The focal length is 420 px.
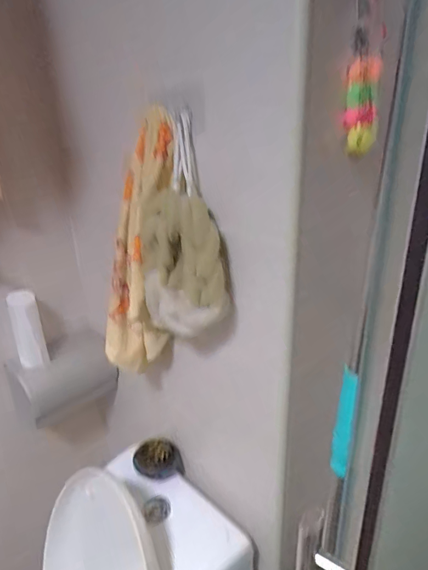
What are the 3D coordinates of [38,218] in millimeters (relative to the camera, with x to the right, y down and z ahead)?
(-375, -142, 903)

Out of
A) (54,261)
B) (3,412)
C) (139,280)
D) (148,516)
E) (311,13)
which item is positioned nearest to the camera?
(311,13)

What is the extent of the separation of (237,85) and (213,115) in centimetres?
4.9

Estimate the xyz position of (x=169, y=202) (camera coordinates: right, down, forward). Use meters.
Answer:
(-0.063, -0.118, 0.604)

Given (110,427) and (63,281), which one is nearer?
(110,427)

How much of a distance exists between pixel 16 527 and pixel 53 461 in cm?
18.6

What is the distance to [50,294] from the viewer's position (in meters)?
1.14

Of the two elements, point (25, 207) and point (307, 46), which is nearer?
point (307, 46)

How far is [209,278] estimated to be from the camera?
22.97 inches

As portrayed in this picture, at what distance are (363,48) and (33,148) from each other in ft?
1.61

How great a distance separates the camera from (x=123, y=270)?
2.208 ft

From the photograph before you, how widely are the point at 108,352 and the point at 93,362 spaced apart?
1.061ft

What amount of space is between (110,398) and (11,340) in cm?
26.3

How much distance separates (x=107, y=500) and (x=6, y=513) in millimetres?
414

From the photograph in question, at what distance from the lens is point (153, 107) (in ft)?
1.93

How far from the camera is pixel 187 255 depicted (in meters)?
0.60

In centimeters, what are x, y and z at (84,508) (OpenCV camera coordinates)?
(-23.4, 40.5, 76.7)

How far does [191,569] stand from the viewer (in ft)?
2.41

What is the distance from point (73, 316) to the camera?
1004mm

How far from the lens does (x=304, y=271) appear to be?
0.59 m

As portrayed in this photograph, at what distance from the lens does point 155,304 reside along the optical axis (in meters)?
0.62

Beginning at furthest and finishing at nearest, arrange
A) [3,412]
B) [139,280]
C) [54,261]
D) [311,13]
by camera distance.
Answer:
[54,261] → [3,412] → [139,280] → [311,13]

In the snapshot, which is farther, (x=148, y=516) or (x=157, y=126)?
(x=148, y=516)
